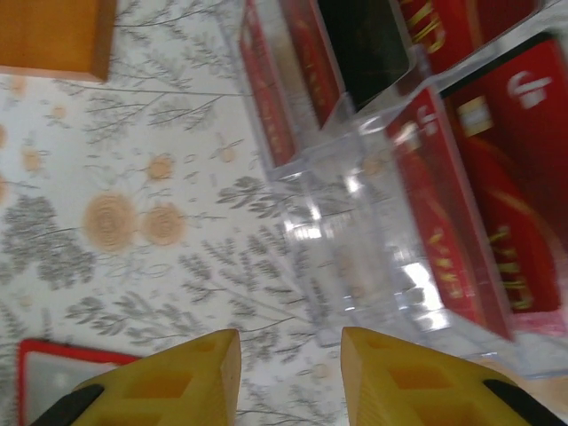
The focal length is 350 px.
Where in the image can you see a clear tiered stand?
(355, 222)

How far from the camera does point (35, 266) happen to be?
0.253 meters

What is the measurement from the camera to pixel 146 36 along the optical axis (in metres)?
0.234

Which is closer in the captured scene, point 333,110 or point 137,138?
point 333,110

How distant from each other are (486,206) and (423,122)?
0.037m

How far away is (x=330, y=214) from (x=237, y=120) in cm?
8.5

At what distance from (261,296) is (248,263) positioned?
0.023m

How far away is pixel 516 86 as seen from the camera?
10.1 centimetres

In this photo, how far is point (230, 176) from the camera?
22.4cm

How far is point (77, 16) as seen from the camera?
22.5 cm

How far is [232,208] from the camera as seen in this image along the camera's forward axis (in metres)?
0.224

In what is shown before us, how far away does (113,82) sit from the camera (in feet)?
0.784

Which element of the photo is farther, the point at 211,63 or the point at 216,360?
the point at 211,63

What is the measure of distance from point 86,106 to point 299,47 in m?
0.163

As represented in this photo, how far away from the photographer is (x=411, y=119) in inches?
5.25

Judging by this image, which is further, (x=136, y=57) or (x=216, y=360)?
(x=136, y=57)

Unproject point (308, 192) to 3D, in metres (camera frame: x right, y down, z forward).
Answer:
(0.013, -0.013, 0.215)

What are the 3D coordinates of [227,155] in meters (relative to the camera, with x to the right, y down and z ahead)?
(-0.038, -0.037, 0.224)
